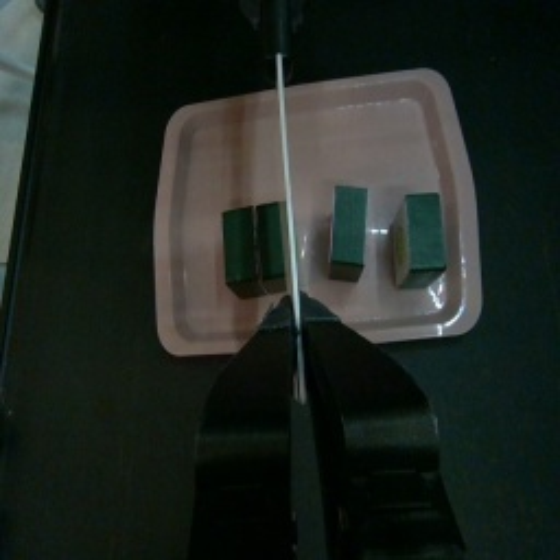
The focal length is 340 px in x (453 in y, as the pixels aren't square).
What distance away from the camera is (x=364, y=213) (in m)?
0.236

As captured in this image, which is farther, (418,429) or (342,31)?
(342,31)

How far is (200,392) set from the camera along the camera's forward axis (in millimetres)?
261

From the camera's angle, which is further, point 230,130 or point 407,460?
point 230,130

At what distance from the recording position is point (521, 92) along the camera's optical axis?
275mm

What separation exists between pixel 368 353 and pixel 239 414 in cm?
4.0

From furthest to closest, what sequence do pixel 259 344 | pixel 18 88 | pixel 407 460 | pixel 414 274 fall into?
pixel 18 88 > pixel 414 274 > pixel 259 344 > pixel 407 460

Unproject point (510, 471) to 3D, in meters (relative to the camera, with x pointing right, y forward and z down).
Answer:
(0.153, 0.225, 0.094)

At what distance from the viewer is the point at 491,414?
23.3 centimetres

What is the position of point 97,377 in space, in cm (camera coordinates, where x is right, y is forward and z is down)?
(-14.7, 27.4, 5.8)

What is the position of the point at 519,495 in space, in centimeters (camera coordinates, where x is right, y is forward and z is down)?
(15.6, 22.1, 10.5)

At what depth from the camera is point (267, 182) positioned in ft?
0.938

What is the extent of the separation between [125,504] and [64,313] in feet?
0.425

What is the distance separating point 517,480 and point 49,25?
0.503 metres

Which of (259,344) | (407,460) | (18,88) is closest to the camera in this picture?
(407,460)

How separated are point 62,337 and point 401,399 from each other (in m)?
0.297

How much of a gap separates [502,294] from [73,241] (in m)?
0.351

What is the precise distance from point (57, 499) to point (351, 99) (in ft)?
1.091

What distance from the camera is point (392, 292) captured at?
0.842 feet

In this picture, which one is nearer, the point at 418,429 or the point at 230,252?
the point at 418,429

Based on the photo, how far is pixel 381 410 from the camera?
73mm

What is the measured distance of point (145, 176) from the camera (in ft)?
1.002

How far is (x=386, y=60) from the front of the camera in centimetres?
29.5
